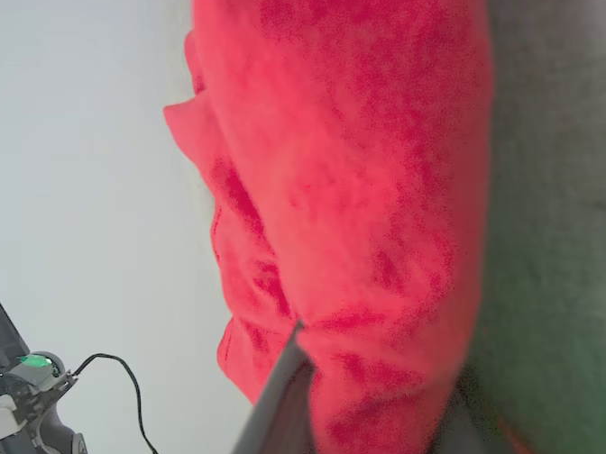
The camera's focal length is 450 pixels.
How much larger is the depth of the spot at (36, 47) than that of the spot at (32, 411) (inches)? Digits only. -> 19.1
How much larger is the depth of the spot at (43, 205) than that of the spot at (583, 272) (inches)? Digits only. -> 29.7
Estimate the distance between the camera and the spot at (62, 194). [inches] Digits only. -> 32.8
